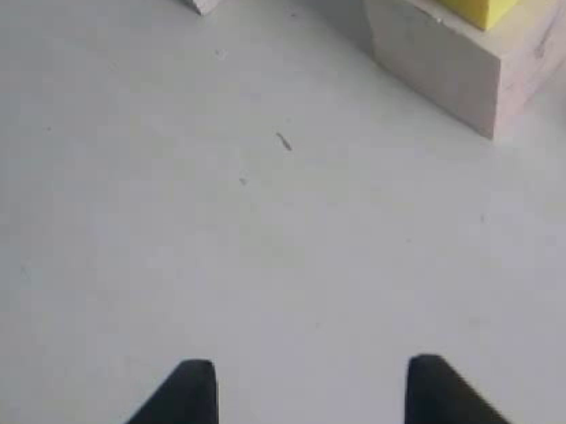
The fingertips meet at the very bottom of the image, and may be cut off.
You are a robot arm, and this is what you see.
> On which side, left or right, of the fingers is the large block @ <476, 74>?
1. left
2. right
2. right
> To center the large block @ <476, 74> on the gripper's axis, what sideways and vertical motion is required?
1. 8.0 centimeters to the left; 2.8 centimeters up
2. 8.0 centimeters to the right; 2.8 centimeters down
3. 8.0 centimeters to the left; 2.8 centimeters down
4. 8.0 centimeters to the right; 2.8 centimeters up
4. 8.0 centimeters to the right; 2.8 centimeters up
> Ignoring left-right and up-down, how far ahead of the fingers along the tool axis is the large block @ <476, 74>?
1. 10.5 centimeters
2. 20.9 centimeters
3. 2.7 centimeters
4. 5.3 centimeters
2. 20.9 centimeters
